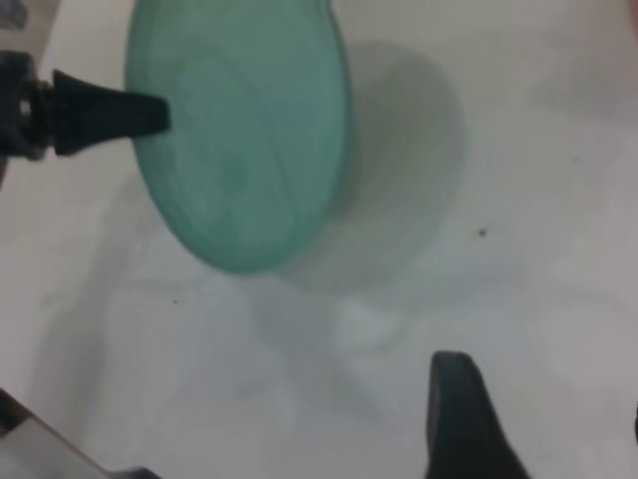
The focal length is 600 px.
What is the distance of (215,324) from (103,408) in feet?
0.511

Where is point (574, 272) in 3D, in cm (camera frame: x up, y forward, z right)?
(-1.6, 33.4, 14.2)

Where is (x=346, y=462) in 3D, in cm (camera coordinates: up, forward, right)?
(-14.0, 39.1, 2.1)

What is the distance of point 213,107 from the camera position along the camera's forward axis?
39.7cm

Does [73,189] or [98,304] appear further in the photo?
[73,189]

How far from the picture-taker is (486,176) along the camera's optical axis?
380mm

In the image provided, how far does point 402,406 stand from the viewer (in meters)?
0.376

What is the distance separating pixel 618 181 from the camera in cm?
33.2

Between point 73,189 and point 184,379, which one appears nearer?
point 184,379

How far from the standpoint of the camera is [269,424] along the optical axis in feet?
1.435

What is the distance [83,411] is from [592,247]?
0.472m

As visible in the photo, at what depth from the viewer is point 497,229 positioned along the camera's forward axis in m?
0.367

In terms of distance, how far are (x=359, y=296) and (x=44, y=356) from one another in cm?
39.8

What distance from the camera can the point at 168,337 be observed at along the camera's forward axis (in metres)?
0.529

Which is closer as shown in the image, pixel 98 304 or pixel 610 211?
pixel 610 211

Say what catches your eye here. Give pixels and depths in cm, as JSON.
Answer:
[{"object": "plate", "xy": [238, 130], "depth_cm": 39.0}]

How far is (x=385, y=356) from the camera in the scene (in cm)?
39.2

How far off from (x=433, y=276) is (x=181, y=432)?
0.812ft
